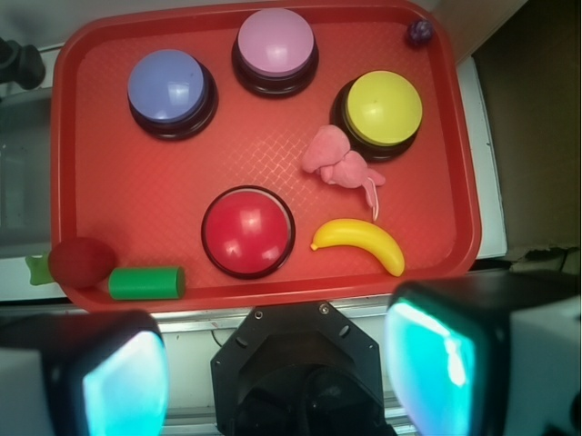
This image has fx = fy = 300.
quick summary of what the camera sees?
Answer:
A red tray holds four round push buttons in blue, pink, yellow and red, along with a toy banana, a pink plush toy, a green cylinder and a couple of other small items, with a black gripper at the bottom edge.
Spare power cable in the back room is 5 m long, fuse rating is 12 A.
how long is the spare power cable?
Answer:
The spare power cable is 5 m long.
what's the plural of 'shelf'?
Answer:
Shelves
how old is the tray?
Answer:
I can't tell the tray's age from a photo.
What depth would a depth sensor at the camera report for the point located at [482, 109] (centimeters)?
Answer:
31
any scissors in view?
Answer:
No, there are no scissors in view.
